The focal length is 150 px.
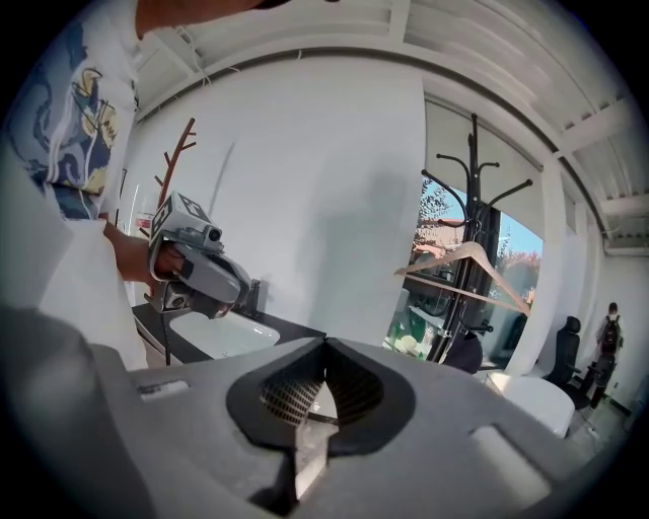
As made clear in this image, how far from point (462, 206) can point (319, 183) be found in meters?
0.601

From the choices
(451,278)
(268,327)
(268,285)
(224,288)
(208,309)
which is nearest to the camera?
(224,288)

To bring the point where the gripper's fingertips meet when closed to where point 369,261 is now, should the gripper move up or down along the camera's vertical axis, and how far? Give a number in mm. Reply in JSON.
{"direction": "up", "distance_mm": 48}

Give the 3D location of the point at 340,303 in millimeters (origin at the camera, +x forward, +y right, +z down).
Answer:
(702, 69, 206)

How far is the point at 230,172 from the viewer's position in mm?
761

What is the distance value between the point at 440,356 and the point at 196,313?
3.237ft

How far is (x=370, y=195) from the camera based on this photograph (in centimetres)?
66.4

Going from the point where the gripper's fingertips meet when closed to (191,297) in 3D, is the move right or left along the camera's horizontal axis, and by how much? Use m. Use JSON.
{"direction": "left", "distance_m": 0.182}

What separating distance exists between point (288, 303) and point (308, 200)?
0.516m

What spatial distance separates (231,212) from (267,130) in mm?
542

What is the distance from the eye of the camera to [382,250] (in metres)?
0.667

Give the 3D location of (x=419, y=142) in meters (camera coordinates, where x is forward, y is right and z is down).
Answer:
(0.616, 0.495, -0.621)

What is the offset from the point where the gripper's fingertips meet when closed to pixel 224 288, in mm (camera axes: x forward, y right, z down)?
(30, -94, -24)

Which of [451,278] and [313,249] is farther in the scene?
[451,278]

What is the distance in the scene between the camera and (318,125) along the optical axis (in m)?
0.683

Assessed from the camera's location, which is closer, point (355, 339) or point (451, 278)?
point (355, 339)

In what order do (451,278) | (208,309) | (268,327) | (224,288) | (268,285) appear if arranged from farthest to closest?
(451,278)
(268,285)
(268,327)
(208,309)
(224,288)

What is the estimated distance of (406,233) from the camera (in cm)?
65.0

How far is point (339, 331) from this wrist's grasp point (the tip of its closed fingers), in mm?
677

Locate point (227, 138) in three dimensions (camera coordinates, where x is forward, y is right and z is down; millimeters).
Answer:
(762, -656, -816)

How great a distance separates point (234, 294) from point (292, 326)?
0.630 metres

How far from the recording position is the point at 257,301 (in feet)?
2.364

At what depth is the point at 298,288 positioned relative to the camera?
72.6cm

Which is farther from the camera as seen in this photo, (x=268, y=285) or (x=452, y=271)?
(x=452, y=271)

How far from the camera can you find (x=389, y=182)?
65.0 cm

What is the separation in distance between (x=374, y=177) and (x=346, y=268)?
1.478 ft

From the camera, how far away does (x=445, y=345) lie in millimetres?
391
